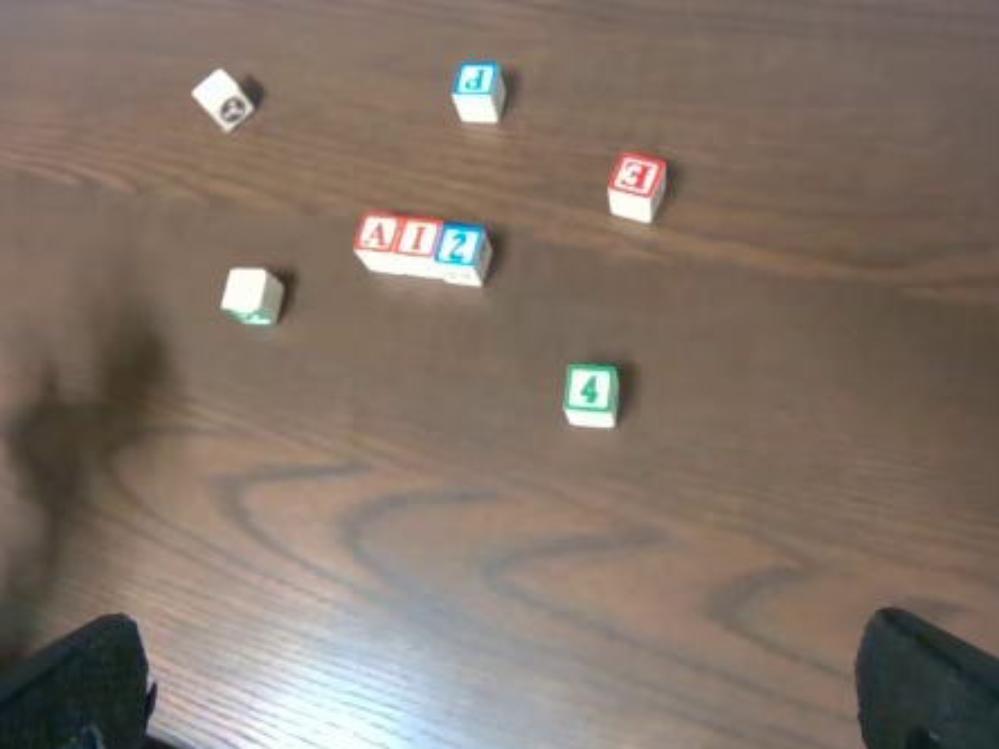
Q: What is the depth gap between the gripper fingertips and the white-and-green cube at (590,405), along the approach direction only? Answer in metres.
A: 0.326 m.
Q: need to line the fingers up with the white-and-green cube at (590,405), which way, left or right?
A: Right.
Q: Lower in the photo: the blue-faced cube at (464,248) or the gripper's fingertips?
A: The gripper's fingertips.
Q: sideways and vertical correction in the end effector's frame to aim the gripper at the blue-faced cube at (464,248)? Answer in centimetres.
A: Left 2.0 cm, down 3.9 cm.
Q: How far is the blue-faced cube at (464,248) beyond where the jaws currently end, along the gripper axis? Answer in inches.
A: 16.4 in.
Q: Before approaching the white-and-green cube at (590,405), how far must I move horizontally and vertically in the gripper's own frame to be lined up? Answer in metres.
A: Right 0.058 m, down 0.113 m.
